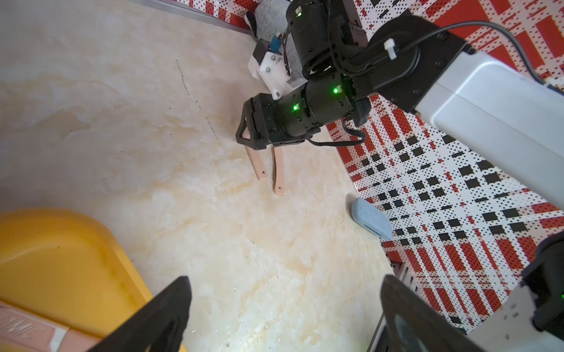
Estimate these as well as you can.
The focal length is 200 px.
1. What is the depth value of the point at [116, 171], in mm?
The depth is 232 millimetres.
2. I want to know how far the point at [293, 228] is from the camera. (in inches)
Around 14.6 inches.
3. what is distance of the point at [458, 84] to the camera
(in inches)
Approximately 6.3 inches.
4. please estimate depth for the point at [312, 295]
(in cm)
Roughly 34.7 centimetres from the viewpoint.
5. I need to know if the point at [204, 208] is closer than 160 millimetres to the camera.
no
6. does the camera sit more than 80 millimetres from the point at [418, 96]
yes
